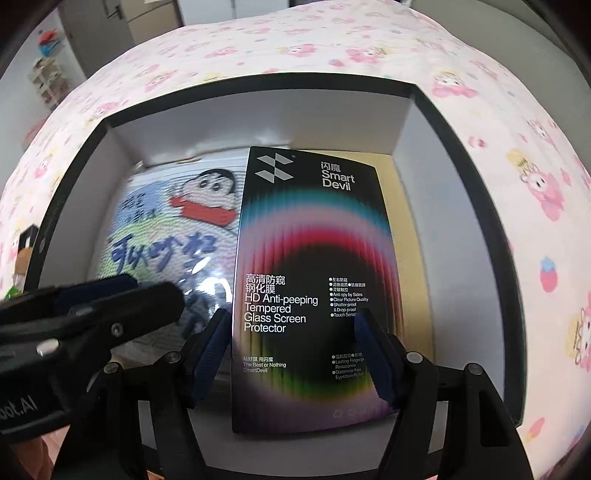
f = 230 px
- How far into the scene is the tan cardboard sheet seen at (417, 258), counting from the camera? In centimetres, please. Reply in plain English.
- Along the camera's viewing axis, the tan cardboard sheet seen at (417, 258) is 15.9 centimetres out.
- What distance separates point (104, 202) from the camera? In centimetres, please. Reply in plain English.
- The estimated depth of point (104, 202) from the camera is 16.5 centimetres.
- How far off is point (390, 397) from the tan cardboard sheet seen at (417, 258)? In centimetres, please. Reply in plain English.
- The segment joining the tan cardboard sheet seen at (417, 258) and point (390, 397) has a length of 12.5 centimetres.
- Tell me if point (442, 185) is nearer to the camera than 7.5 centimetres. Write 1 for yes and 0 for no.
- 0
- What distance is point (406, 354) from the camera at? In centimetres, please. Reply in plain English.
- From the lens, point (406, 354) is about 7.3 centimetres away.
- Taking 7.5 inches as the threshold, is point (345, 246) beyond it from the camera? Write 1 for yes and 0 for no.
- 0
